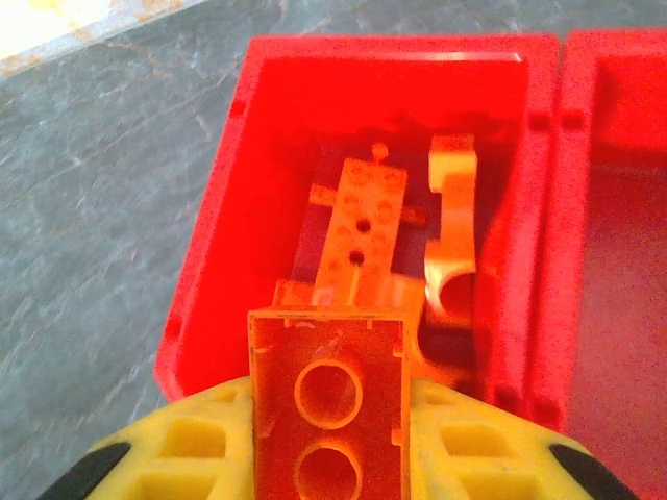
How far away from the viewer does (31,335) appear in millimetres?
260

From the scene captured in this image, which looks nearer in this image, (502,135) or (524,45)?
(524,45)

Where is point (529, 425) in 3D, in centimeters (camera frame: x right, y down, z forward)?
(3.3, 3.1, 6.9)

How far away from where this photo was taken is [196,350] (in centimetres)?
15.2

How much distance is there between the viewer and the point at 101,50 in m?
0.315

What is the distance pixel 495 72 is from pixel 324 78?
2.65 inches

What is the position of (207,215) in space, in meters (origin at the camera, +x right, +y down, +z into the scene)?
(-0.049, -0.012, 0.154)

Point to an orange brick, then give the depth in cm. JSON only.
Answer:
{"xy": [327, 401], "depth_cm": 8.6}

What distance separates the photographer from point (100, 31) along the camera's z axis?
32.3 cm

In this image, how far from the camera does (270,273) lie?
19.7cm

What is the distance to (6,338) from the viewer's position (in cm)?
26.5

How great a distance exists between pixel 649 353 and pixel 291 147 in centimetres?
18.2

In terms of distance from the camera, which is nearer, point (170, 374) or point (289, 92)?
point (170, 374)

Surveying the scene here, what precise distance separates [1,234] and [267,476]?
0.323 metres

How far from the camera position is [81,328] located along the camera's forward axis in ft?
0.825

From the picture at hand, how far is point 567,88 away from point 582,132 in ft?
0.055

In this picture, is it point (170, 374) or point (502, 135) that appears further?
point (502, 135)

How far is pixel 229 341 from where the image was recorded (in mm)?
172
